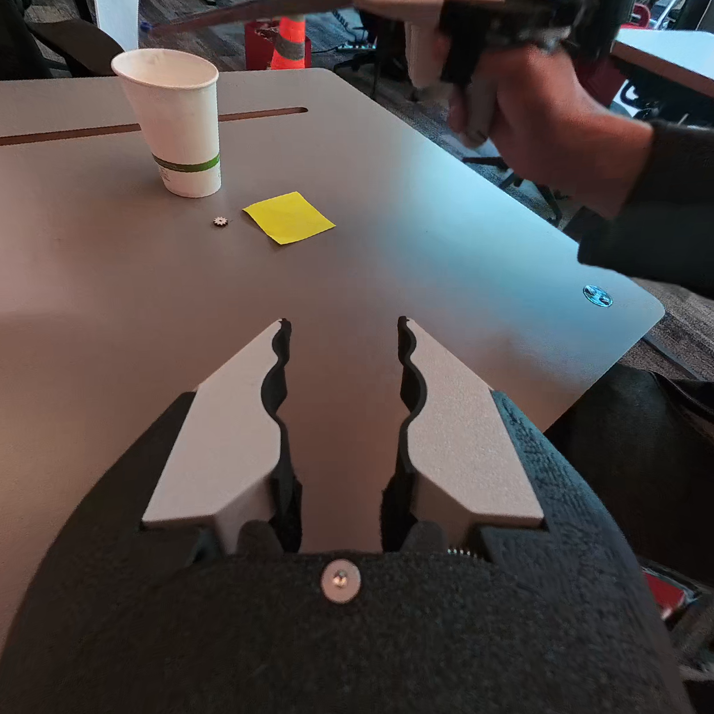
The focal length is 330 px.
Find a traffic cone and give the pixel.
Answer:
(291,42)

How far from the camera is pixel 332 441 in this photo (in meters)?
0.244

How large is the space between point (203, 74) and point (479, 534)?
443mm

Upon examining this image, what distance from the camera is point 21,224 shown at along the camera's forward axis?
0.300 metres

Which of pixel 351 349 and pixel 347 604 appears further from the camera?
pixel 351 349

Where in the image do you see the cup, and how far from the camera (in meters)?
(176,128), 0.304 meters

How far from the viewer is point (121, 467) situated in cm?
7.0

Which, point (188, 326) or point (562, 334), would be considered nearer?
point (188, 326)

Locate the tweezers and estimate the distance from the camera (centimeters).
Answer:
(274, 4), 23.5 centimeters

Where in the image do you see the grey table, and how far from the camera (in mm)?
[82, 298], 270 mm

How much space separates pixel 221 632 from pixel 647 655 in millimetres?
59

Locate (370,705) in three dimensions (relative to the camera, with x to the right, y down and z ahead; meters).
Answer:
(0.001, 0.041, 0.040)

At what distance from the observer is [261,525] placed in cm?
6.0

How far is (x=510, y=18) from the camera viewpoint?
21.4 centimetres

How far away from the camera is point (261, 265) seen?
0.329 metres

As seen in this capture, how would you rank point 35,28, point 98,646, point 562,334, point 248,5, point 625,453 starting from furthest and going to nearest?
1. point 35,28
2. point 562,334
3. point 625,453
4. point 248,5
5. point 98,646

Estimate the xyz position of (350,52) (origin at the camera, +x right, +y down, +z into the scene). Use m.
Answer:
(-0.070, -2.730, 2.899)

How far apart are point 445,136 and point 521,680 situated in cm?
276.4

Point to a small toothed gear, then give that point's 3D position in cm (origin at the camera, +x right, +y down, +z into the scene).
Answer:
(220, 221), at (-14.9, -14.8, 35.1)

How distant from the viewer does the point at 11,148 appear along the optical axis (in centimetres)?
35.8

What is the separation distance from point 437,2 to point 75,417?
0.369m

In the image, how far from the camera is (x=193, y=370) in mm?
254

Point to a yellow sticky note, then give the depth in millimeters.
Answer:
(289, 217), 378 millimeters
